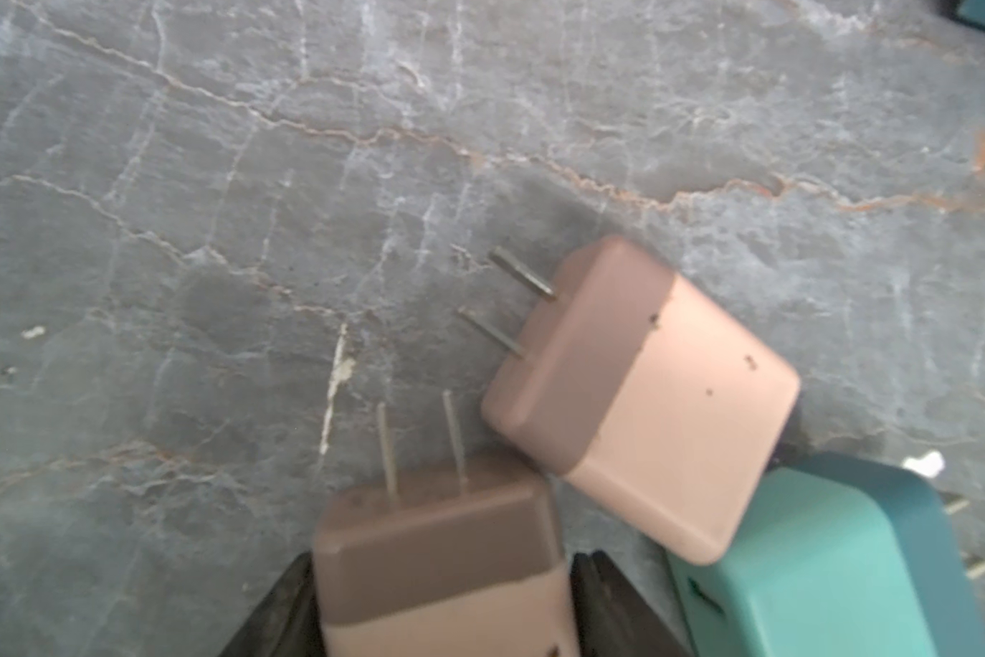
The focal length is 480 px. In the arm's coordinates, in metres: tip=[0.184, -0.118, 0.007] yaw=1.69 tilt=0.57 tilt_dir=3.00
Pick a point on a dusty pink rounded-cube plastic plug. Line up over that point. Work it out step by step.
Dusty pink rounded-cube plastic plug: pixel (434, 617)
Where the gripper would land: (448, 572)
Offset right in the image ≈ -0.006 m
Offset up in the image ≈ 0.003 m
Image right, in the arm's axes = (cos(yaw), sin(yaw)) = (cos(1.69), sin(1.69)) = (-0.119, 0.993)
Image up, in the arm's axes = (-sin(yaw), cos(yaw)) = (-0.993, -0.119)
Move = offset right × image right + offset up × image up = -0.006 × (-0.119, 0.993) + 0.003 × (-0.993, -0.119) = (-0.002, -0.006) m
Target = tip + move = (0.184, -0.118) + (-0.002, -0.006) = (0.182, -0.124) m
Distance to move = √((-0.002)² + (-0.006)²) = 0.006 m
Lined up before the move (within 0.02 m)? 0.006 < 0.02, so yes
